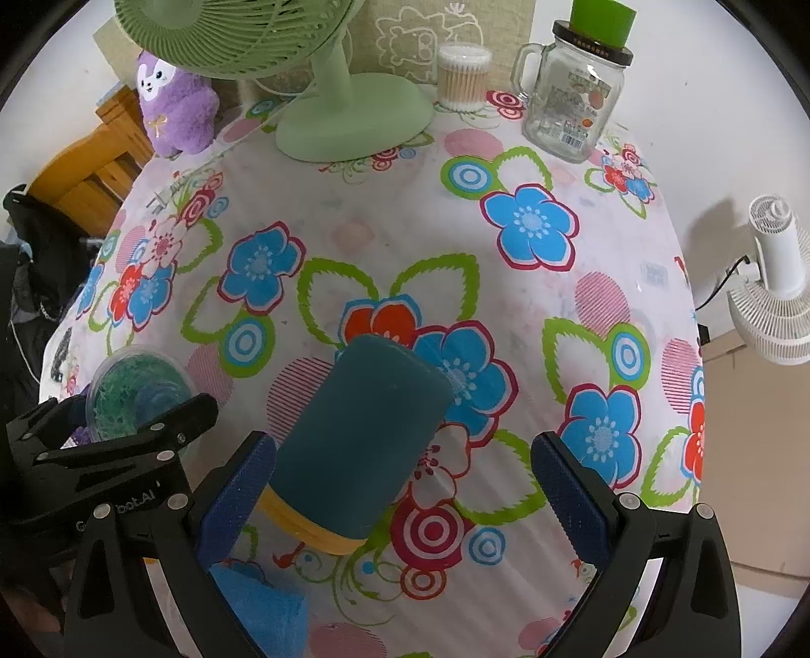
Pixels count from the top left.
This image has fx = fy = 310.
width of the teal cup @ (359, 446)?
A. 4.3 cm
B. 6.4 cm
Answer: B
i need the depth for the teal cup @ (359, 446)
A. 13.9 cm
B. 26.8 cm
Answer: A
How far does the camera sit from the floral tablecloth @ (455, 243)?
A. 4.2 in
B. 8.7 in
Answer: B
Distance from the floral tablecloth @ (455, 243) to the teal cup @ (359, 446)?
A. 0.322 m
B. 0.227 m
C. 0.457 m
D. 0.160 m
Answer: D
